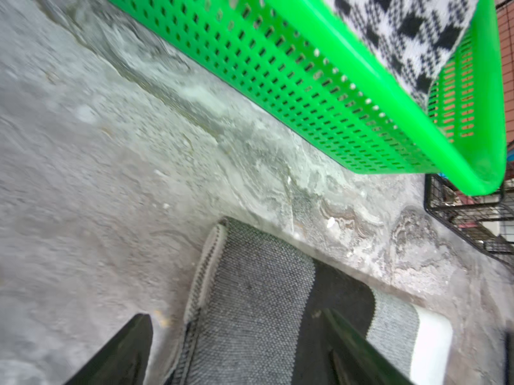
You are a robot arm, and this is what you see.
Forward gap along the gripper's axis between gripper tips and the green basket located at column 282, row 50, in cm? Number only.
7.6
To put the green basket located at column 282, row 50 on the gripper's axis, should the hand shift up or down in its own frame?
up
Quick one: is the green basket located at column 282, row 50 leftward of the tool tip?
No
